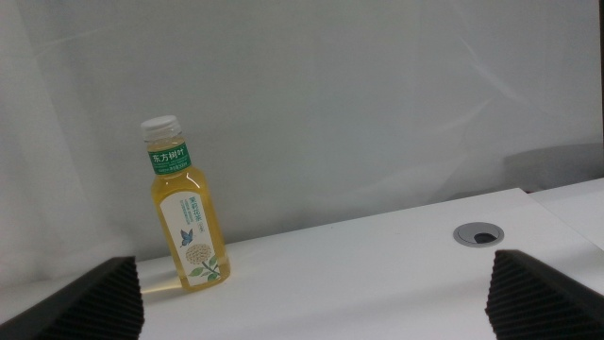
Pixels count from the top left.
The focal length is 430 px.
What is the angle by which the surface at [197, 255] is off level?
about 87°
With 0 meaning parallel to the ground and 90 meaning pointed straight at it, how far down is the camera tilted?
about 19°
